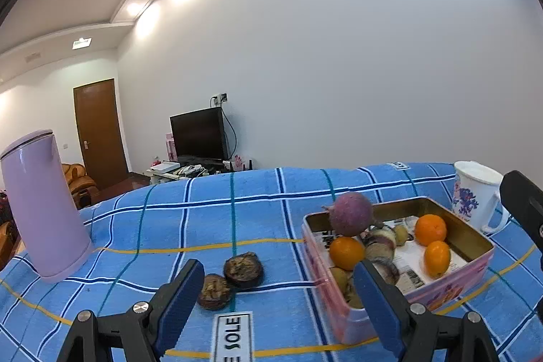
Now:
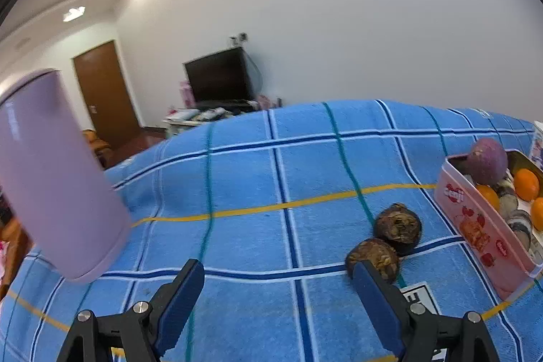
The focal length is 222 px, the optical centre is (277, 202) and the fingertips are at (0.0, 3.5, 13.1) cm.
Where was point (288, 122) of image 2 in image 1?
[199, 189]
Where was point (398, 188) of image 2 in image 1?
[269, 241]
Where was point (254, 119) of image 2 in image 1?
[178, 185]
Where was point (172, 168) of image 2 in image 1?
[121, 215]
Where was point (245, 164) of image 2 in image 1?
[165, 218]
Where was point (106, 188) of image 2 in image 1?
[79, 223]
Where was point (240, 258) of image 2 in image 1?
[142, 278]
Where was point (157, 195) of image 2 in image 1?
[110, 233]
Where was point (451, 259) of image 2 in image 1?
[287, 298]
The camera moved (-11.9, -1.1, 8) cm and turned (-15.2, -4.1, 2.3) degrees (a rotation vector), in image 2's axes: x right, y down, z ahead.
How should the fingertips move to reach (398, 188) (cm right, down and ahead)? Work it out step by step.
Match in image 1: (269, 241)
Lens distortion: too large to triangulate
Depth ~ 21.4 cm
Right of the camera ~ 13.1 cm
Down from the camera ~ -1.6 cm
From the fingertips = (right, down, depth) - fingertips = (13.1, -1.6, 21.4) - (0.0, 3.5, 13.1) = (13.1, -5.1, 8.3) cm
If I closed now, would that point be between the fingertips? no
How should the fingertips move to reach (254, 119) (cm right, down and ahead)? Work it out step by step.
Match in image 1: (178, 185)
Lens distortion: too large to triangulate
Depth ~ 26.9 cm
Right of the camera ~ -2.9 cm
Down from the camera ~ -10.6 cm
From the fingertips = (right, down, depth) - fingertips = (-2.9, -10.6, 26.9) - (0.0, 3.5, 13.1) = (-2.9, -14.1, 13.8) cm
If I closed now, would that point be between the fingertips? no
